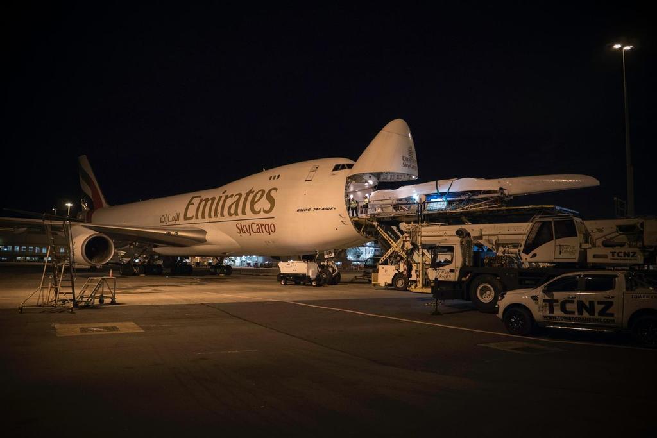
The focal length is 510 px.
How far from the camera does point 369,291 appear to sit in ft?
77.1

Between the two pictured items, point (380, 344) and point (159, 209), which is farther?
point (159, 209)

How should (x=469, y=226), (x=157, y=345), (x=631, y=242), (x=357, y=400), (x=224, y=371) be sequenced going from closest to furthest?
(x=357, y=400)
(x=224, y=371)
(x=157, y=345)
(x=631, y=242)
(x=469, y=226)

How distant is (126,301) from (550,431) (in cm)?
1545

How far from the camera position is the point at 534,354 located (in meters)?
9.16

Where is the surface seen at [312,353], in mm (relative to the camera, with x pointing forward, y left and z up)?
(9102, 281, -2401)

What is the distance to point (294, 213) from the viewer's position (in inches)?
975

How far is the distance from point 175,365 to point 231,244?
21.4 m

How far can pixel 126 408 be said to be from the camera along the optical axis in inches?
224

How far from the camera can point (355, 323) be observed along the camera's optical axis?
42.2ft

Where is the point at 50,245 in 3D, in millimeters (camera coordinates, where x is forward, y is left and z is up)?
(15469, 8464, -800)

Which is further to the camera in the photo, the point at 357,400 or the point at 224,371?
the point at 224,371

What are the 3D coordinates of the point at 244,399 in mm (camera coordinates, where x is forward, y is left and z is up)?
(6145, 1012, -2179)

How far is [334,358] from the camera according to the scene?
8.68 meters

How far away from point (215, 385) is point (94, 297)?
10813 millimetres

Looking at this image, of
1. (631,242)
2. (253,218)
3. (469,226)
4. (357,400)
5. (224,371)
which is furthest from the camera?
(253,218)

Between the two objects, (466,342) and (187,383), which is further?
(466,342)

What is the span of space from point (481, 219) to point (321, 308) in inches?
340

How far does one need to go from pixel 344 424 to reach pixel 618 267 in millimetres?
11760

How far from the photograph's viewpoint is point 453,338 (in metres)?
10.9

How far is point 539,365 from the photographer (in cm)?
817

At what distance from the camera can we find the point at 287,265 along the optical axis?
1087 inches

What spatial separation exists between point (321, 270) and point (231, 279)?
820cm
